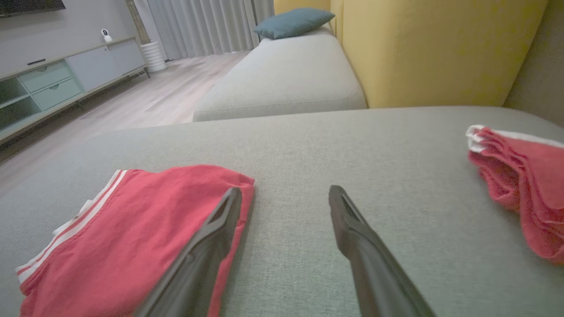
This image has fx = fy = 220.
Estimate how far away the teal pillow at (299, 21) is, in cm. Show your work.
Physical size ≈ 52.8 cm
Edges: (258, 34), (329, 12)
Size in the image = √((329 - 258)² + (34 - 12)²) = 74 px
Distance = focal length × physical size / size in the image = 220 × 52.8 / 74 = 157.0 cm
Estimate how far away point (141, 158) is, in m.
0.399
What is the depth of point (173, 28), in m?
3.380
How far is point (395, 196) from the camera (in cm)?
24.7
